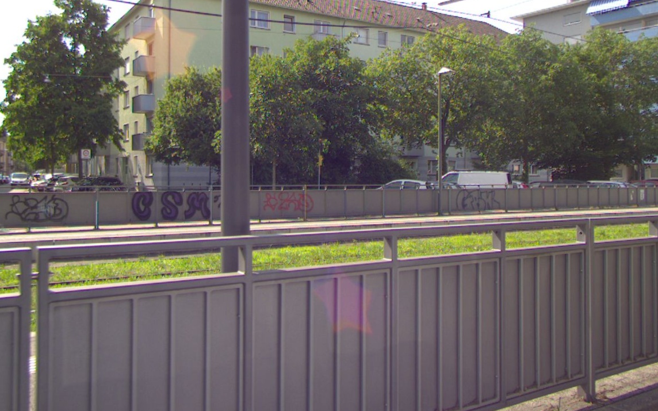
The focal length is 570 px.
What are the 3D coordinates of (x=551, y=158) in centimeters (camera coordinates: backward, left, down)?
(-4620, -1737, -363)

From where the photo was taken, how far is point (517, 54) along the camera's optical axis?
42.5 meters

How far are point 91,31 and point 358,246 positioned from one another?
3410 centimetres

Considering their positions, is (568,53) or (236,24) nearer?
(236,24)

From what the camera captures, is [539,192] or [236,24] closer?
[236,24]

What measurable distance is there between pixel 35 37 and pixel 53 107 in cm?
475

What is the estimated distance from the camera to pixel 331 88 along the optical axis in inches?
1203

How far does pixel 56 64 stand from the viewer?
37.6 meters

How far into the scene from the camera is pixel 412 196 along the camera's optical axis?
1835cm

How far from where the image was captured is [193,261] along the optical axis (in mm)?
9361

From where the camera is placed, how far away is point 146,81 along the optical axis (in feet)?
138

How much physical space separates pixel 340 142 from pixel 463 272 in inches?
890

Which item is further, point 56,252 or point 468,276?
point 56,252

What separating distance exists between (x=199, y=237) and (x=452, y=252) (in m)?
4.98

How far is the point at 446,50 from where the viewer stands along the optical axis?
35237mm

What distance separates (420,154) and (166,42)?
1019 inches

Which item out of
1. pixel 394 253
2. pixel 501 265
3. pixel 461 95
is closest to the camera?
pixel 501 265

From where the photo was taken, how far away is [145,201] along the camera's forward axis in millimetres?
13316

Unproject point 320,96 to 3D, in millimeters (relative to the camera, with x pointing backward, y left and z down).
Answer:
(-29710, 471, -5530)

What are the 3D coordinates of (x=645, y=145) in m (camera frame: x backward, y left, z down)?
(-42.68, -22.49, -4.22)

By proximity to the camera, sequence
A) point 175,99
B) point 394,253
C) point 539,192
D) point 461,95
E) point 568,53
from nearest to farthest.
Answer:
1. point 394,253
2. point 539,192
3. point 175,99
4. point 461,95
5. point 568,53

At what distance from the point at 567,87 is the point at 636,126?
25.5 ft

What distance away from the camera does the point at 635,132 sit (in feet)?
140
